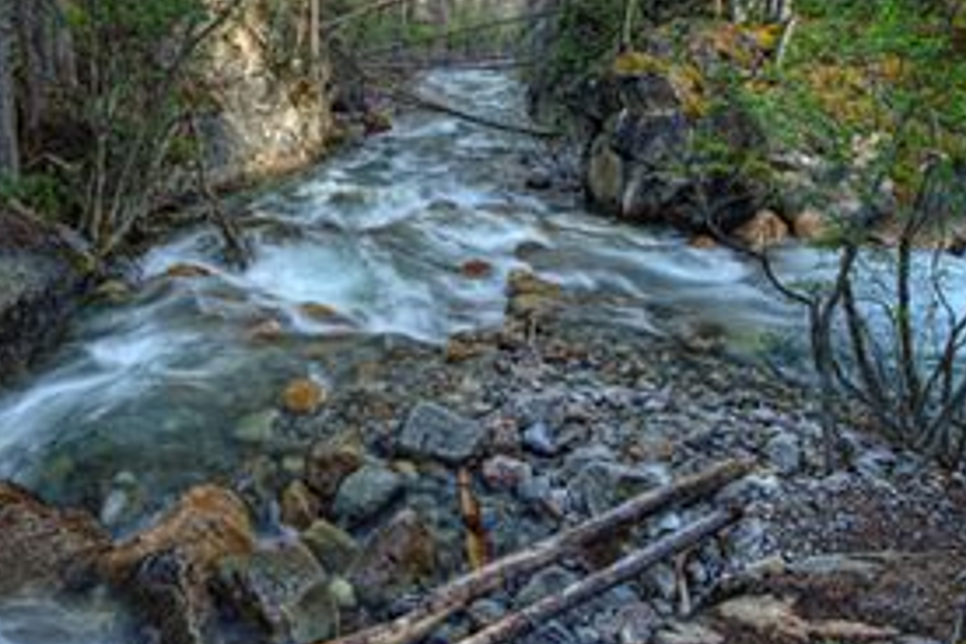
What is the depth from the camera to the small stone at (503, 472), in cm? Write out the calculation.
Edges: (480, 472), (532, 472)
Real size parallel to the image plane ≈ 39.0 cm
Size in the image = 532 - 480 = 52 px
Focal length ≈ 750 px
Distance from the camera = focal length · real size / size in the image = 750 · 39.0 / 52 = 562.5 cm
